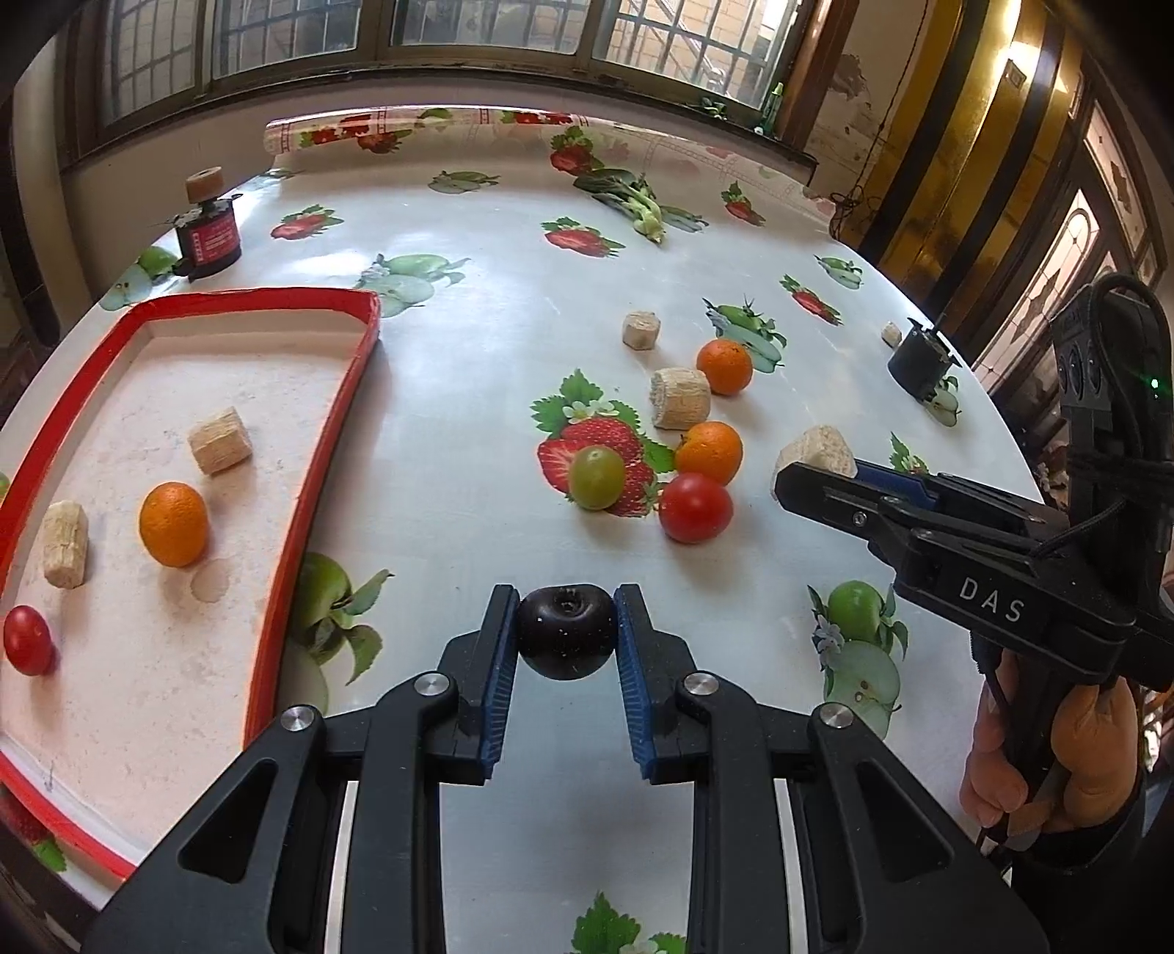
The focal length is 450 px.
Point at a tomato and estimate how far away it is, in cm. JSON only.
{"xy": [695, 505], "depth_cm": 18.3}
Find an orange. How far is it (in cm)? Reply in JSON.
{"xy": [711, 445], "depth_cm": 19.9}
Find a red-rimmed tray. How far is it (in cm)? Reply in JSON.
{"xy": [210, 346], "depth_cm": 21.5}
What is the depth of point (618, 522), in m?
0.20
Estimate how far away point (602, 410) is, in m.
0.24
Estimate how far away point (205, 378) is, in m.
0.20
